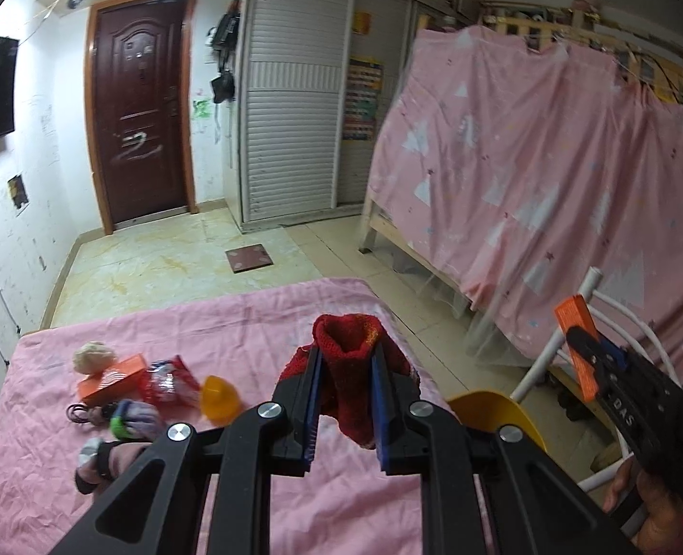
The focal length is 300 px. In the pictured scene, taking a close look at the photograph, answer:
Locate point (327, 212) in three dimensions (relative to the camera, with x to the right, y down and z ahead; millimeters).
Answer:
(-118, -532, 2368)

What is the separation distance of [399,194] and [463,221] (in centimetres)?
42.5

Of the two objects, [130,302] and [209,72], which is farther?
[209,72]

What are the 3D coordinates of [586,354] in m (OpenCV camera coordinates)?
(0.182, 0.056, 0.157)

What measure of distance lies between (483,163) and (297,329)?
1260mm

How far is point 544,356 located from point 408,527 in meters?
0.48

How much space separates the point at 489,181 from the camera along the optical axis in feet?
3.87

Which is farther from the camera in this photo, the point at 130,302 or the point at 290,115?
the point at 290,115

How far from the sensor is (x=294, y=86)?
165.1 centimetres

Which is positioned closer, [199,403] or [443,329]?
[199,403]

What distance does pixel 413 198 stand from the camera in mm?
1491

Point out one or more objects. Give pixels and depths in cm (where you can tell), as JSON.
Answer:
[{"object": "tissue ball", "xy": [94, 356]}, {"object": "pink-covered table", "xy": [200, 320], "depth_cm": 33.9}, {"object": "orange plastic shell", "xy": [219, 396], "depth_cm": 23.7}, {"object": "red knitted sock", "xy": [348, 334], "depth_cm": 11.7}, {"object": "orange carton", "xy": [113, 377], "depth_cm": 22.9}, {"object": "bin", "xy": [492, 408], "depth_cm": 42.9}]

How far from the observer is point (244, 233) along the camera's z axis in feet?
6.89

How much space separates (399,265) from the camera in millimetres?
1834

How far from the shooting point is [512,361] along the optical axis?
1130 millimetres

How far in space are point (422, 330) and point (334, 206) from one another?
135.3 centimetres

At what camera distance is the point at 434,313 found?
5.122 ft

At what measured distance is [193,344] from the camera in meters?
0.31
